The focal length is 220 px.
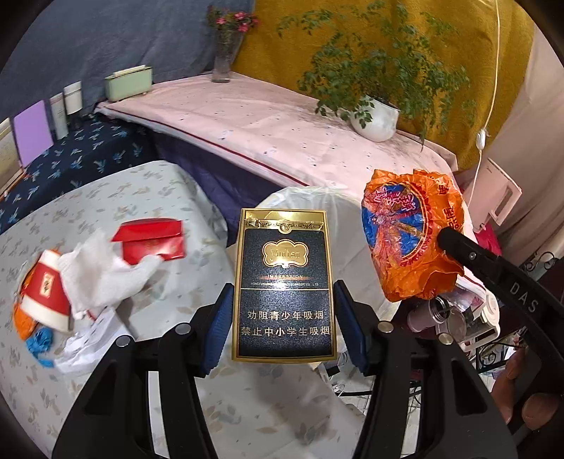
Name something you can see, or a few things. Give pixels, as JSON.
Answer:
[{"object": "red box", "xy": [151, 238]}, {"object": "red paper cup", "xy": [44, 293]}, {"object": "floral table", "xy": [88, 212]}]

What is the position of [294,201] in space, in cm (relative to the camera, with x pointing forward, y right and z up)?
(36.2, 2.0, 4.6)

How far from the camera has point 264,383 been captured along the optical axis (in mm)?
178

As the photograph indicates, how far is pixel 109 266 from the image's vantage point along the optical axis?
0.581 ft

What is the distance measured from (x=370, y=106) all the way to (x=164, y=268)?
0.662 meters

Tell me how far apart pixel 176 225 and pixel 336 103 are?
559 millimetres

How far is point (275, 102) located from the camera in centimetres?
68.9

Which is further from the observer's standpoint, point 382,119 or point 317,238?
point 382,119

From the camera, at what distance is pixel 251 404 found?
160mm

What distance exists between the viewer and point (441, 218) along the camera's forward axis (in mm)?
138

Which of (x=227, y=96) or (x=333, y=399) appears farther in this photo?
(x=227, y=96)

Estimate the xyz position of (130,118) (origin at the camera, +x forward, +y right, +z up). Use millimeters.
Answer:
(488, -478, 345)

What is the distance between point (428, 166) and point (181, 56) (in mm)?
1224

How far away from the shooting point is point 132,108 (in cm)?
48.5

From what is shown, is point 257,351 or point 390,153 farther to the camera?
point 390,153

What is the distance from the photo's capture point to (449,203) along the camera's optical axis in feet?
0.448

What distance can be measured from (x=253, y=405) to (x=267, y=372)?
0.134 feet

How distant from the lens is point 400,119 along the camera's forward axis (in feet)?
2.415
